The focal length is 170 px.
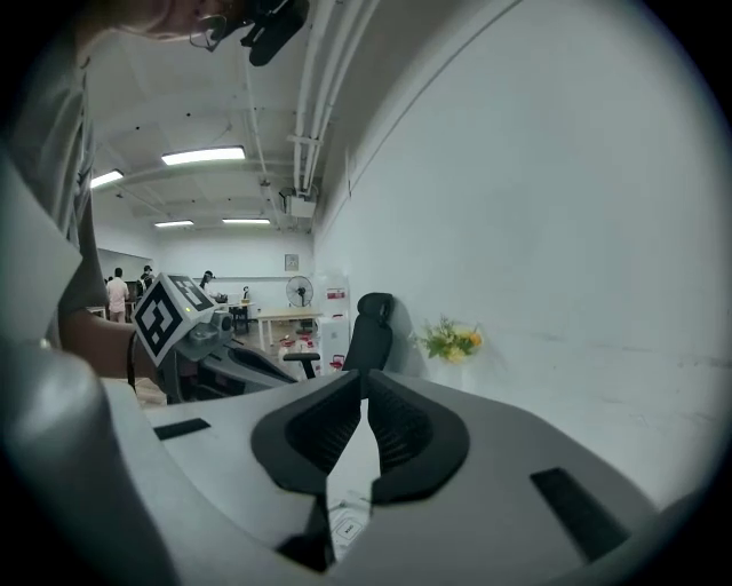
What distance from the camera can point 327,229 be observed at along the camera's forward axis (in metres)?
2.601

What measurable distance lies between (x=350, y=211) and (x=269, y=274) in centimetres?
407.3

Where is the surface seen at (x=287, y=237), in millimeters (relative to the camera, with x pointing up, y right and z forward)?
(1492, -2397, 4794)

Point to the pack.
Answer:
(342, 523)

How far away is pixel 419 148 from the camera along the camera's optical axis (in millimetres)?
653

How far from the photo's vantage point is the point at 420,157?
0.654m

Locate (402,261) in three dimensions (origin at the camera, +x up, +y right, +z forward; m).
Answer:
(0.128, 0.168, 0.841)

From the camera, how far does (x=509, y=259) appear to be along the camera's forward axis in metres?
0.367

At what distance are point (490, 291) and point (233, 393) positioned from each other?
1.864 ft

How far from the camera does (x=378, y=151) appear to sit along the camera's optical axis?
103.7 cm

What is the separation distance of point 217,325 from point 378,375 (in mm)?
210

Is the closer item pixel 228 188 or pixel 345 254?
pixel 345 254

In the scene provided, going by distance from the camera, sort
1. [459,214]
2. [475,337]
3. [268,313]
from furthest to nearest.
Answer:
[268,313] → [459,214] → [475,337]

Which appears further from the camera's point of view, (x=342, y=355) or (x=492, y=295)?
(x=342, y=355)

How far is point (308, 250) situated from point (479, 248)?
5166 mm

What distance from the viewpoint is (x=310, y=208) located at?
11.056 feet

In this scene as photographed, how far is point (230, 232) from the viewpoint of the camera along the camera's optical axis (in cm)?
416.8

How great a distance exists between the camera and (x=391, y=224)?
0.923 m
